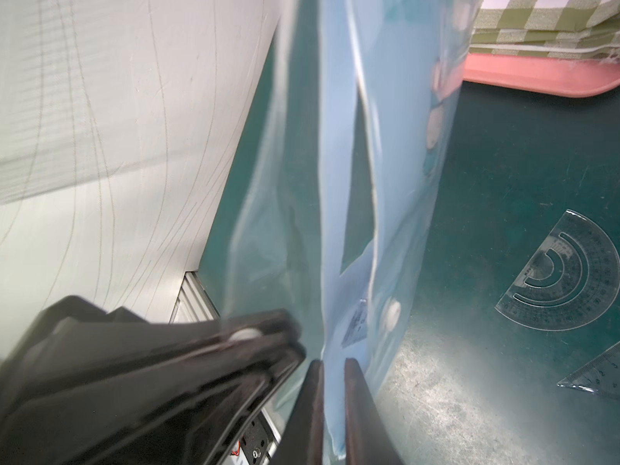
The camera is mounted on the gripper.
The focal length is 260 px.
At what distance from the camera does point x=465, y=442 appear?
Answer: Depth: 24.0 centimetres.
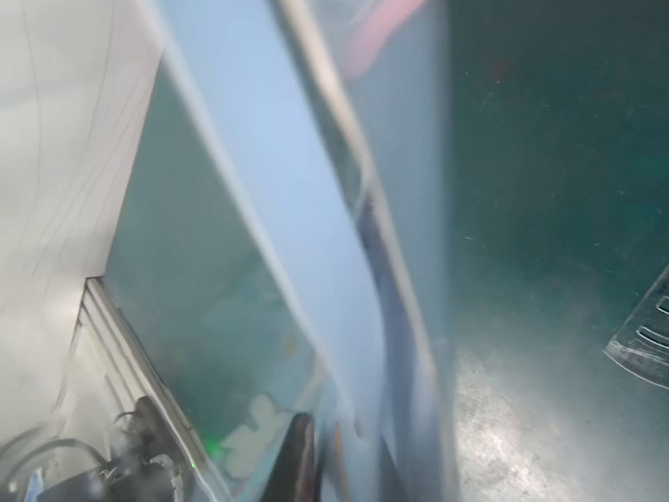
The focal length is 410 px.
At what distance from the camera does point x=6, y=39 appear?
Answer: Depth: 40.2 centimetres.
